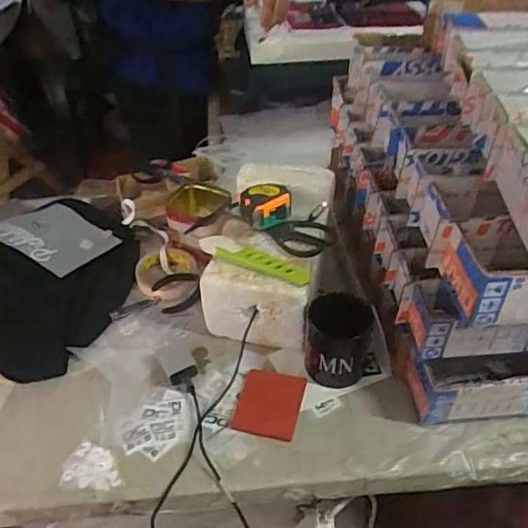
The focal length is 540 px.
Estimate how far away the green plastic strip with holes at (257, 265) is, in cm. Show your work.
Opposite edges: (216, 247), (309, 279)
True size: about 12.9 cm
Size in the image = sqrt((309 - 216)^2 + (279 - 247)^2) = 98 px
Distance = focal length * true size / size in the image = 540 * 12.9 / 98 = 71.1 cm
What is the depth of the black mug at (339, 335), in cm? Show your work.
Opposite edges: (338, 292), (338, 389)
True size: about 12.2 cm
Size in the image = 389 - 292 = 97 px
Distance = focal length * true size / size in the image = 540 * 12.2 / 97 = 67.9 cm
